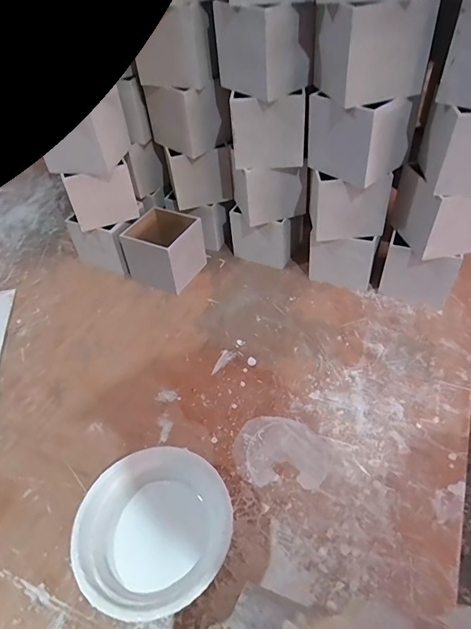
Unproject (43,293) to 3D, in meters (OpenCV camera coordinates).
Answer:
(-0.385, -0.042, 0.821)

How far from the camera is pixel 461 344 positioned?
64.7 centimetres

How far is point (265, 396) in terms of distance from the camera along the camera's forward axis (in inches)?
24.41

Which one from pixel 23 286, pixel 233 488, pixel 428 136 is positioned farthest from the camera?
pixel 23 286

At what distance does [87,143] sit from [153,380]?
1.297ft

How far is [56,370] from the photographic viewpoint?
682 millimetres

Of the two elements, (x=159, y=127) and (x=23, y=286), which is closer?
(x=159, y=127)

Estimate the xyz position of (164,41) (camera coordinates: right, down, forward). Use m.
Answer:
(-0.112, -0.430, 0.647)

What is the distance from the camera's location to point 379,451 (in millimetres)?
544

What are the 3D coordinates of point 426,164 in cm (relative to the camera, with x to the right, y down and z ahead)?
(28.5, -22.3, 61.0)

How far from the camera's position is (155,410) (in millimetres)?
617

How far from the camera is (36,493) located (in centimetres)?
53.7

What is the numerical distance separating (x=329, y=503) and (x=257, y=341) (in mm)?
282

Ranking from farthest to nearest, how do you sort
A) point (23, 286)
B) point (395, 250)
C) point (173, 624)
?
1. point (23, 286)
2. point (395, 250)
3. point (173, 624)

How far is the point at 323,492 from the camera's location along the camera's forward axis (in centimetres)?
51.3

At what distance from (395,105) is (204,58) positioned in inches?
12.19

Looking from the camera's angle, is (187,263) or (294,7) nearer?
(294,7)

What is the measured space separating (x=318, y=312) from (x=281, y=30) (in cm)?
42.9

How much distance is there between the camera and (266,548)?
474 millimetres

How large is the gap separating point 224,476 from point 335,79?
0.553m

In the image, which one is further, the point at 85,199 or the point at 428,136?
the point at 85,199

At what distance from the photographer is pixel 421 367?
2.078ft

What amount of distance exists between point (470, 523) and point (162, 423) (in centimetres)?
95.1
